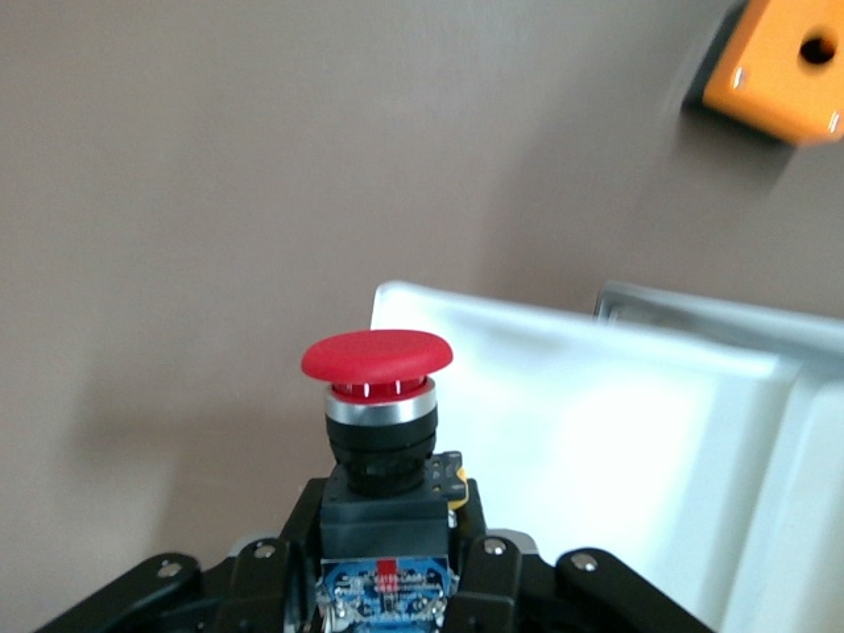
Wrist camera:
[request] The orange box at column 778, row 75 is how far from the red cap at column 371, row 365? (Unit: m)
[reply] 0.322m
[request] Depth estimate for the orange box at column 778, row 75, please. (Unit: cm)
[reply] 29.9cm
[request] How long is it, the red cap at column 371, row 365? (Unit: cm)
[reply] 3.6cm
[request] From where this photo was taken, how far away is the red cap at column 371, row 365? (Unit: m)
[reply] 0.126m
